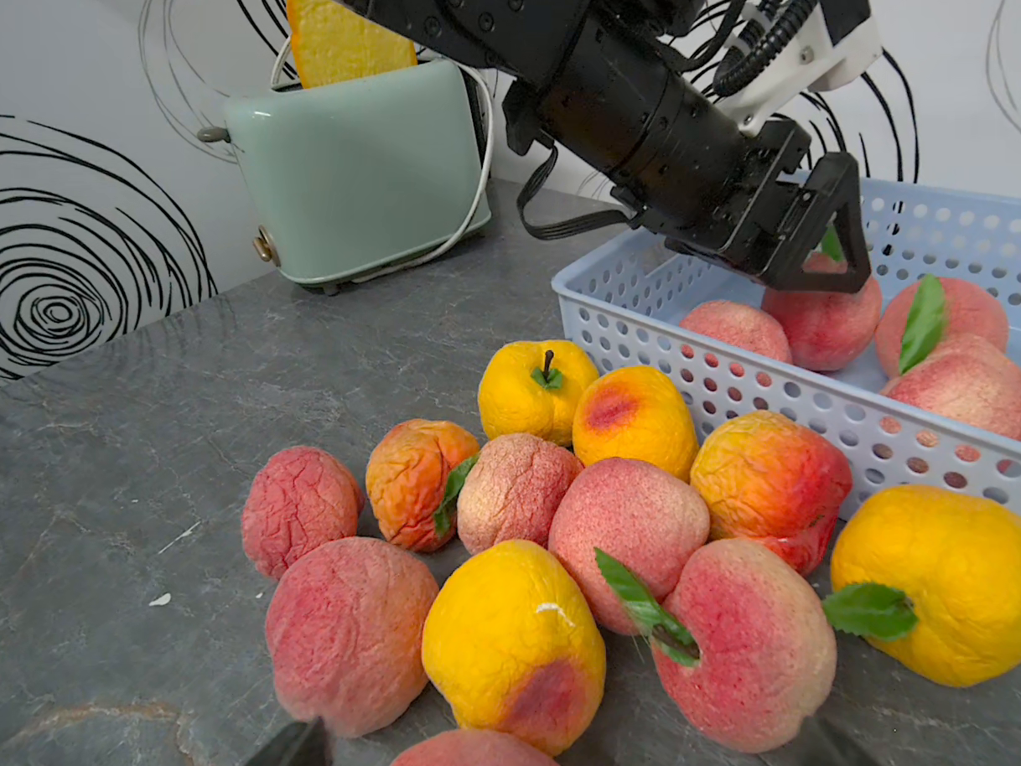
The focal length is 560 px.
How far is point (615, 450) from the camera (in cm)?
28.2
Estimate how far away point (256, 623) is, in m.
0.29
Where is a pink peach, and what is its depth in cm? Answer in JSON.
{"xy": [631, 513], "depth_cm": 22.4}
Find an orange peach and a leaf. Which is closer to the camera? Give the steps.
Orange peach: at (771, 478), depth ≈ 23.9 cm
Leaf: at (665, 631), depth ≈ 20.5 cm
Compare the depths: 20.5 < 23.9
Closer: leaf
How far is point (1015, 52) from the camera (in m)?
0.43
